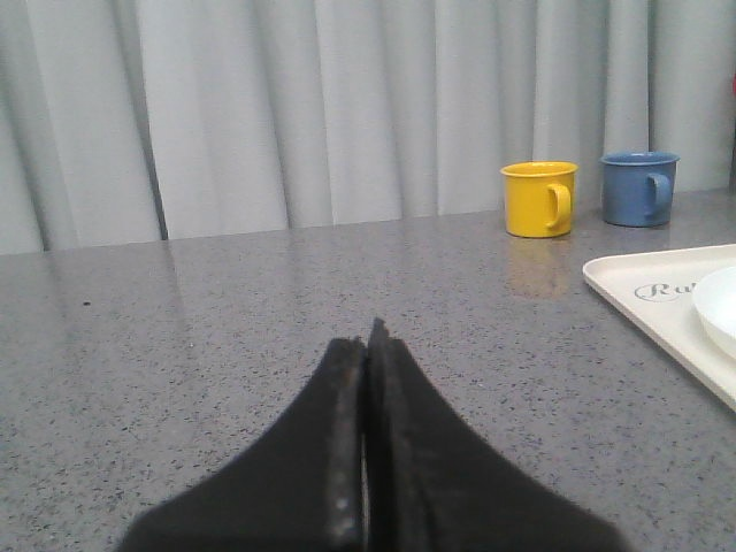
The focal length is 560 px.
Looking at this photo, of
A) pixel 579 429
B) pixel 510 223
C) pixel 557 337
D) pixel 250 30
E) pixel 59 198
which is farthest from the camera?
pixel 59 198

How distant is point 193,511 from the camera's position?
0.182 ft

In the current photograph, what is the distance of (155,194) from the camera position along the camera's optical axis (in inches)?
28.04

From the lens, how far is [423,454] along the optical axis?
0.069 metres

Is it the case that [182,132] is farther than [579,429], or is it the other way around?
[182,132]

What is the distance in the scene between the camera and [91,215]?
69.4 centimetres

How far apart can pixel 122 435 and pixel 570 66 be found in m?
0.602

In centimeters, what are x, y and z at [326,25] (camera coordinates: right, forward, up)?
(-4.9, 64.2, 25.5)

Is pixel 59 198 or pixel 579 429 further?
pixel 59 198

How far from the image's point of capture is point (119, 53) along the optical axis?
654 mm

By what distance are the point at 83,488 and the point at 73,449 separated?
0.038 m

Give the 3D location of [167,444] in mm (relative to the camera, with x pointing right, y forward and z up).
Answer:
(-104, 292, -100)

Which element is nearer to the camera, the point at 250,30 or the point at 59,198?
the point at 250,30

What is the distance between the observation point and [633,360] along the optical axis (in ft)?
1.084

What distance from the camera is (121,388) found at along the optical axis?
355 mm

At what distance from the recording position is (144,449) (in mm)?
291

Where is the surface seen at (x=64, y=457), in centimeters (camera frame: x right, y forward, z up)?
(-15.5, 29.0, -10.5)

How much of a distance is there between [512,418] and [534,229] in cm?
32.3

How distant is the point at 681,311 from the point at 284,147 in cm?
47.5

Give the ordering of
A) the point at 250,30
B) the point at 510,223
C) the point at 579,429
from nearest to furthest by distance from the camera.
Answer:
1. the point at 579,429
2. the point at 510,223
3. the point at 250,30

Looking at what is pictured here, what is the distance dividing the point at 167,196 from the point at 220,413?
441 mm

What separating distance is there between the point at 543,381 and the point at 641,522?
4.16 inches

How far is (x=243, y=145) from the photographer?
67.7 centimetres
